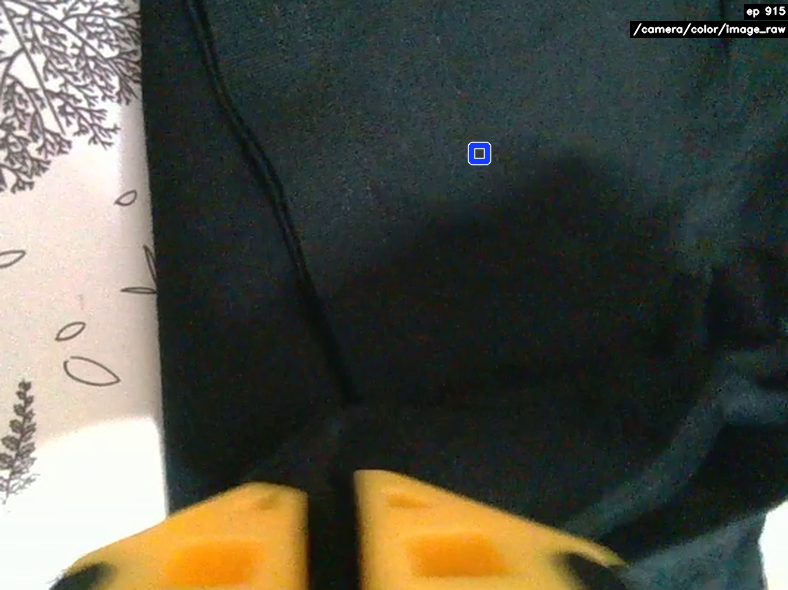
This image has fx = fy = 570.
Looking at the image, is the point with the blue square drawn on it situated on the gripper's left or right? Right.
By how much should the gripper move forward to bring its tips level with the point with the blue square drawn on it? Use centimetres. 7.3 centimeters.
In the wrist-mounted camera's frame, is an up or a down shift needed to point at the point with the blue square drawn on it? Up.
